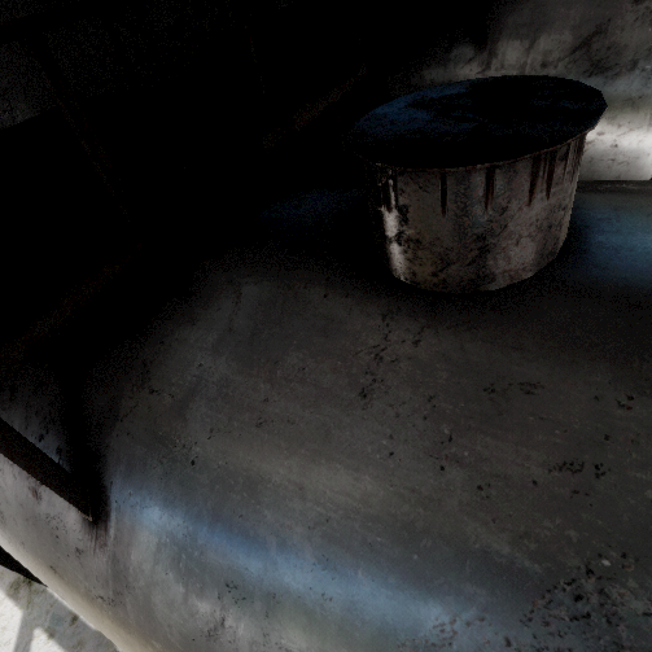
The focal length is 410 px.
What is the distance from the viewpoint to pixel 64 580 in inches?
83.8

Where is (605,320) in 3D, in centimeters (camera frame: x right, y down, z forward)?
(82, -2, 124)

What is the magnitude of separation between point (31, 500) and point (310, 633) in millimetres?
1633

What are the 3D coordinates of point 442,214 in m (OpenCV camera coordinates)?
(0.35, -0.34, 1.25)

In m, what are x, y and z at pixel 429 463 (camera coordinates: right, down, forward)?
(0.30, 0.40, 1.24)

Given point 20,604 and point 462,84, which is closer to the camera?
point 462,84

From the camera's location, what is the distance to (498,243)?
1.28 meters

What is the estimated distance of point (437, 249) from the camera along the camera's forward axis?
135cm

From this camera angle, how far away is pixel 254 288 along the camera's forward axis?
69.8 inches

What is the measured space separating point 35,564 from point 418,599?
2.31 metres

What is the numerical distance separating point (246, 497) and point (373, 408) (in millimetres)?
557

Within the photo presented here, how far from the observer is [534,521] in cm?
110

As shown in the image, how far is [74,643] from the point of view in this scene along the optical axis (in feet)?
14.2

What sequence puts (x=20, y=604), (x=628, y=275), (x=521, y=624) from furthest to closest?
(x=20, y=604) > (x=628, y=275) > (x=521, y=624)

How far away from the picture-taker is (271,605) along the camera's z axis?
1.40 meters

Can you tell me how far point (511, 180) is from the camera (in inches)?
45.4

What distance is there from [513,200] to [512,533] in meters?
0.91

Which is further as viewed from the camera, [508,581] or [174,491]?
[174,491]

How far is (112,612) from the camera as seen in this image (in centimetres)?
193

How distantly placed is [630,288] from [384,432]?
0.87 meters

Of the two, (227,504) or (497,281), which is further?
(227,504)

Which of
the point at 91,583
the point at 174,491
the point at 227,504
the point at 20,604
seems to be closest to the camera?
the point at 227,504

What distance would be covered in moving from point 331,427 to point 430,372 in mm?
374
